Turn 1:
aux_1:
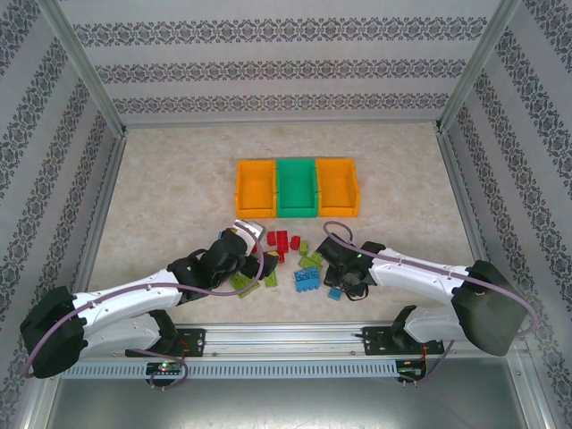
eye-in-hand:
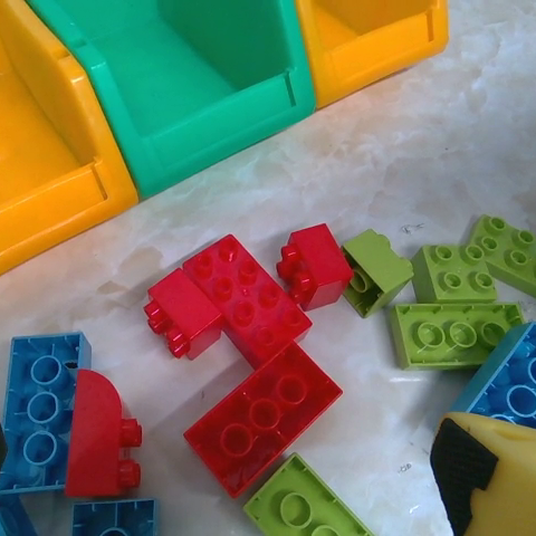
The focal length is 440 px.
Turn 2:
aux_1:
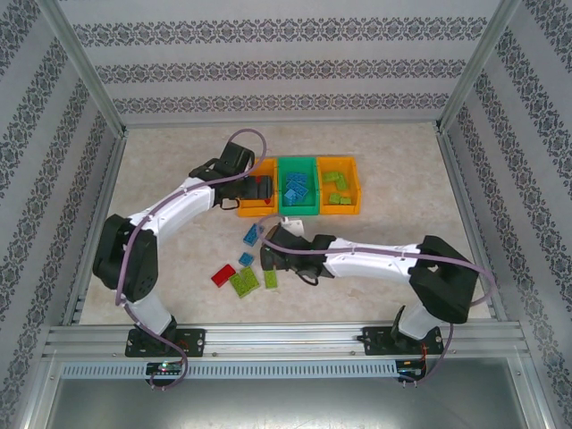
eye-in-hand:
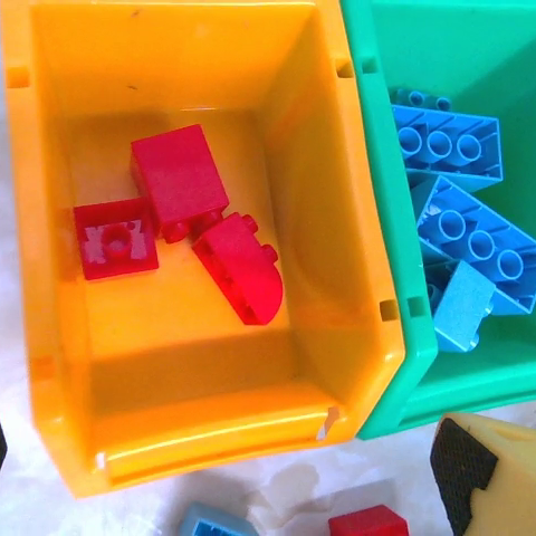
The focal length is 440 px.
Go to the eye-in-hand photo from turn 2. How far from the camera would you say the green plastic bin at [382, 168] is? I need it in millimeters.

155 millimetres

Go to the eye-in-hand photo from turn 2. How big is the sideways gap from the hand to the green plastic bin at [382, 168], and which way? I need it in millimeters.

Right: 59 millimetres

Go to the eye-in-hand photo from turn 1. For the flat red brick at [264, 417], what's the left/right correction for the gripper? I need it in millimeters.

Right: 21 millimetres

